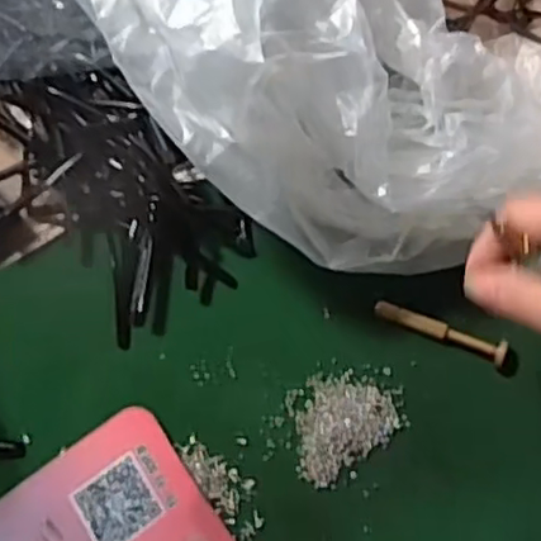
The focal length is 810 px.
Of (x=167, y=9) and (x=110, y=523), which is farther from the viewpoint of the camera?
(x=110, y=523)

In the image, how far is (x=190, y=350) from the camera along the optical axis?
0.47 metres

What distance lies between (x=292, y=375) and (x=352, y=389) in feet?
0.11

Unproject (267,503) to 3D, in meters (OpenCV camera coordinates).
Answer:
(-0.001, 0.120, 0.437)

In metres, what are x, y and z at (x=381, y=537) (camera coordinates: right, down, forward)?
(0.058, 0.136, 0.429)

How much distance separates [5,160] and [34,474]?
0.19 meters

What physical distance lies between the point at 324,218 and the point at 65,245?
0.17 m

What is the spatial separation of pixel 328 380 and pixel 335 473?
0.05m

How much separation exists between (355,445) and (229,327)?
0.10 metres

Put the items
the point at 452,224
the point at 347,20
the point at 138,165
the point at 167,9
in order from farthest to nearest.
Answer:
the point at 138,165, the point at 452,224, the point at 347,20, the point at 167,9

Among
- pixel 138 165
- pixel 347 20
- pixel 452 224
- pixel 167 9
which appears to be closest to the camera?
pixel 167 9

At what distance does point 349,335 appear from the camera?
0.46 m

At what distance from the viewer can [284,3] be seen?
36.8 centimetres

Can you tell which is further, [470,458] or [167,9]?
[470,458]

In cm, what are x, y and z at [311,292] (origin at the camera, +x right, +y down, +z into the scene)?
(2.4, 1.2, 46.8)

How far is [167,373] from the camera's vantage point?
463mm

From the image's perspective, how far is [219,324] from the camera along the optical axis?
0.47 meters

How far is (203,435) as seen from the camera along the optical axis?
1.479 ft

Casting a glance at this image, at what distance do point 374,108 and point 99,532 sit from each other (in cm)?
25.7

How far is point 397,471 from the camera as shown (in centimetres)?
43.8

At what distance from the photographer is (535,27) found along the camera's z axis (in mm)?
500

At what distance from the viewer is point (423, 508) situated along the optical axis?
432 mm
